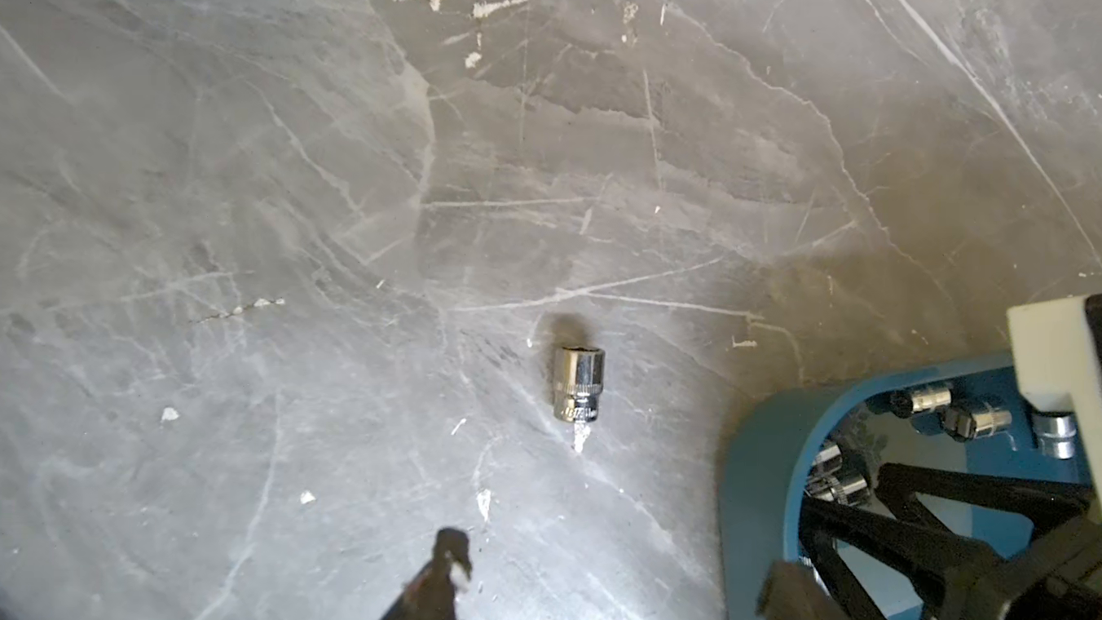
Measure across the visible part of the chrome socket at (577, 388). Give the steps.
Real span ≈ 2.7 cm
Opposite edges: (577, 423), (579, 347)
Span in the image = √((579 − 577)² + (423 − 347)²) = 76 px
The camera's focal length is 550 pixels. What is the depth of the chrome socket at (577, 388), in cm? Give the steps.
Depth = focal length × real span / span in the image = 550 × 2.7 / 76 = 19.5 cm
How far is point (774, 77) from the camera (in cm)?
26.6
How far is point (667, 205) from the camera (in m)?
0.241
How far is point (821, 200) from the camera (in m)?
0.268
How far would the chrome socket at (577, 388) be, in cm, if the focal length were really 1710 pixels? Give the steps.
Depth = focal length × real span / span in the image = 1710 × 2.7 / 76 = 60.8 cm
